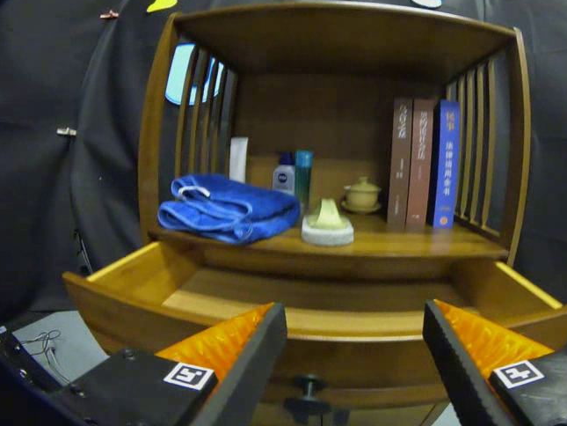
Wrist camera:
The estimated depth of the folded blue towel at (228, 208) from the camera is 40.1 centimeters.
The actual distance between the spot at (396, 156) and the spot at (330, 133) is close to 21.3 centimeters.
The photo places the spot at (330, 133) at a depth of 63.7 centimeters.
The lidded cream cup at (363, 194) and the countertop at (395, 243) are 20.6 centimeters apart.
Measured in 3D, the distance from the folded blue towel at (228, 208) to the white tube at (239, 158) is 25.2 centimeters.
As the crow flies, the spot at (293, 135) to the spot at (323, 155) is 8.9 centimeters.
